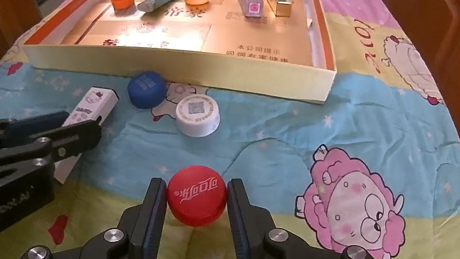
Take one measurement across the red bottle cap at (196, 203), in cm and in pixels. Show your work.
Actual size ≈ 3.1 cm
Edge pixels: (196, 165), (196, 227)
Size in pixels = 227 - 165 = 62 px
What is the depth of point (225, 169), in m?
0.156
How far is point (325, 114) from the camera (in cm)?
17.5
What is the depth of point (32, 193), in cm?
8.5
